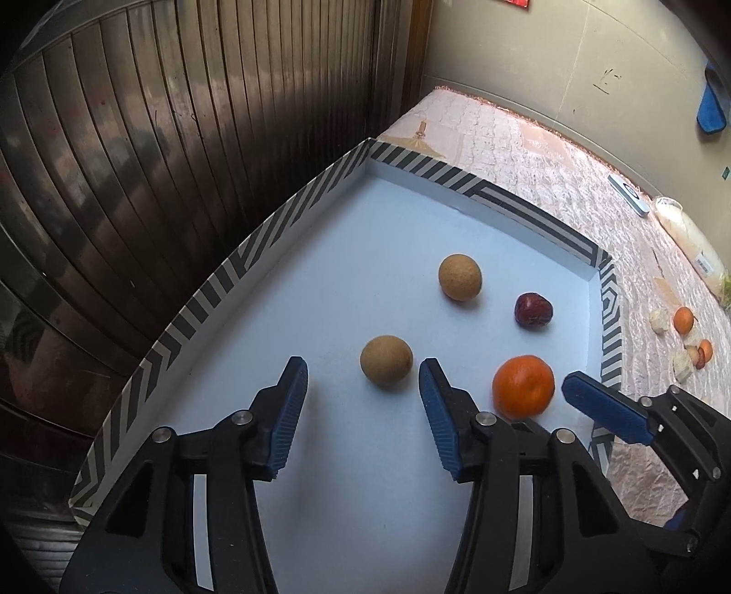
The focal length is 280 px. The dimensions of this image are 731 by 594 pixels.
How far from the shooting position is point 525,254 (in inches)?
7.60

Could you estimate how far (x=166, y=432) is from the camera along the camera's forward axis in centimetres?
6.4

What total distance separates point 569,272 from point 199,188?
0.337m

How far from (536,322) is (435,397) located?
4.03 inches

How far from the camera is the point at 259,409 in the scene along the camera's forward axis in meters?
0.084

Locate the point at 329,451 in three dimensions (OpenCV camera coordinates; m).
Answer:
(-0.015, 0.072, 0.118)

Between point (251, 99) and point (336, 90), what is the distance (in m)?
0.204

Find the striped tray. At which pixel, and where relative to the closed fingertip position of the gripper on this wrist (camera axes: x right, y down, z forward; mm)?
(256, 255), offset (-59, -59, 20)

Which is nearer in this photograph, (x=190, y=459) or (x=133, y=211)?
(x=190, y=459)

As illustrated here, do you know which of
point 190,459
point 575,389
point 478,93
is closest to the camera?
point 190,459

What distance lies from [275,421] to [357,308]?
0.091 metres

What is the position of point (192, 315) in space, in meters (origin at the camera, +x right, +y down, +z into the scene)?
(-0.082, 0.008, 0.119)

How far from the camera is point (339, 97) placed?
373 millimetres

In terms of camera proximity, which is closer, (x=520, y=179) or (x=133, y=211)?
(x=133, y=211)

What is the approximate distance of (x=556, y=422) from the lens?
12.6 centimetres

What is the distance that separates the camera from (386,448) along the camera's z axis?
0.121 m

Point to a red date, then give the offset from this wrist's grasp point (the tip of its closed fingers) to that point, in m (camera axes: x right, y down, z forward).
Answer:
[533,310], offset (0.104, -0.028, 0.017)

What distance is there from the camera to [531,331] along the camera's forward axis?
0.158m

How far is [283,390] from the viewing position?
0.310 ft
